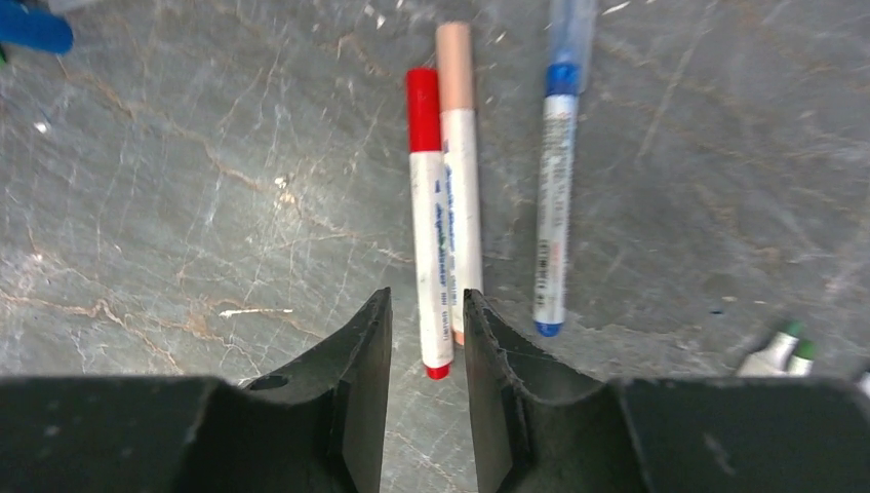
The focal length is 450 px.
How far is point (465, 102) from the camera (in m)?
0.163
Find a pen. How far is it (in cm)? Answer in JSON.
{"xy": [421, 79], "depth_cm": 16.4}
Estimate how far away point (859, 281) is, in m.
0.173
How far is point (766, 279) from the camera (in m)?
0.175
